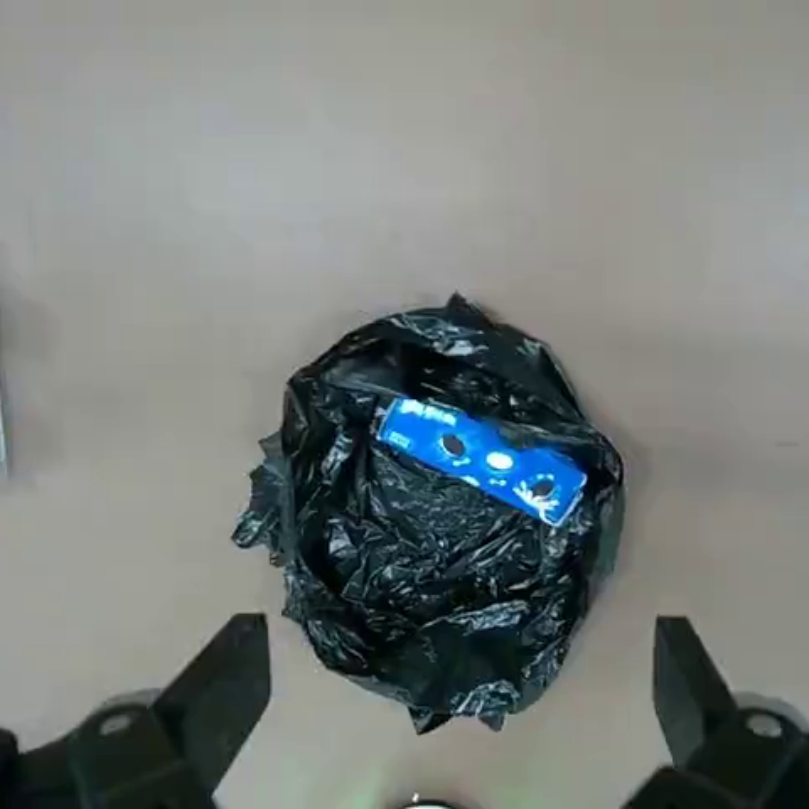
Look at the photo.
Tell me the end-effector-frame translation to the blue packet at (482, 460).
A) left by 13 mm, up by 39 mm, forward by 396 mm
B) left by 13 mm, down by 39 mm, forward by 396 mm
B) left by 13 mm, down by 39 mm, forward by 396 mm
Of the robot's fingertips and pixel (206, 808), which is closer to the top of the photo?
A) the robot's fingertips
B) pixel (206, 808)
A) the robot's fingertips
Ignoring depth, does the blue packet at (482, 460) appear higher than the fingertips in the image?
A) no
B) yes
B) yes
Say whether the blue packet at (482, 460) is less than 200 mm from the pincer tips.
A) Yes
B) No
B) No
